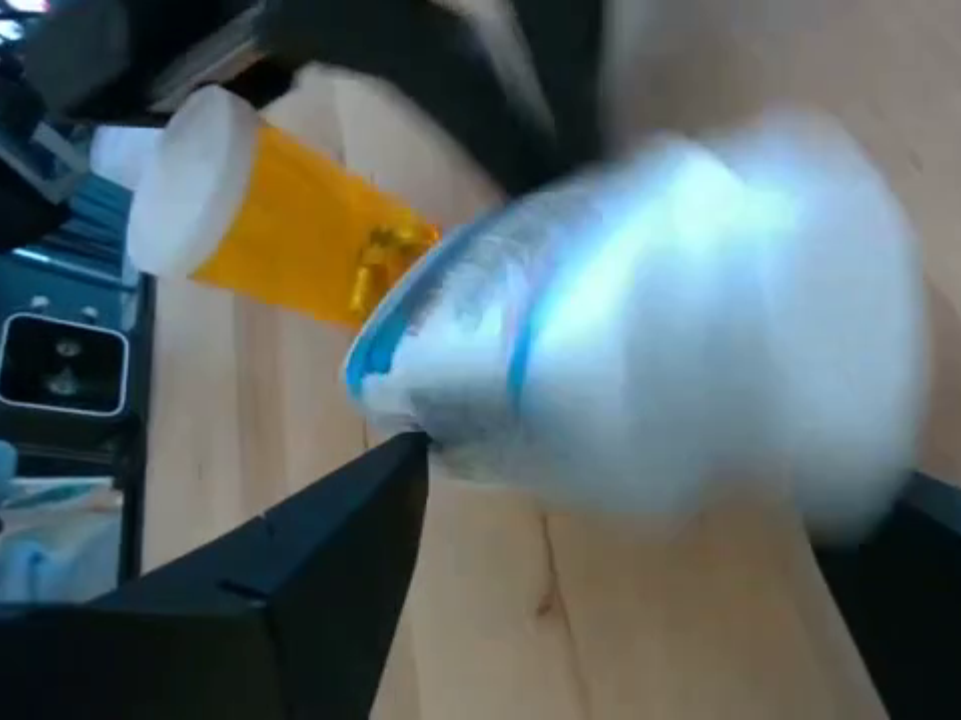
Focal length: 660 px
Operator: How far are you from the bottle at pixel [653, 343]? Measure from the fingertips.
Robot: 0.040 metres
